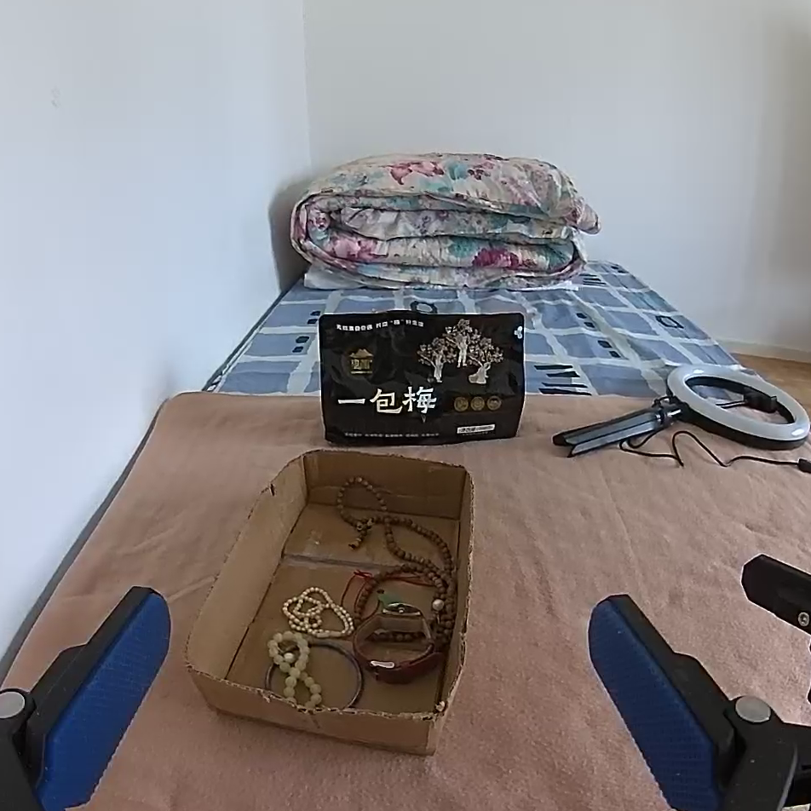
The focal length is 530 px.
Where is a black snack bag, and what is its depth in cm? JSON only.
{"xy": [403, 377], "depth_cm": 58.6}
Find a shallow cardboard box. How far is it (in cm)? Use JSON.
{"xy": [294, 543], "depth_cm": 47.1}
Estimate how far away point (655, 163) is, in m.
1.381
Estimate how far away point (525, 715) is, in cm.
32.0
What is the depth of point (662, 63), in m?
1.180
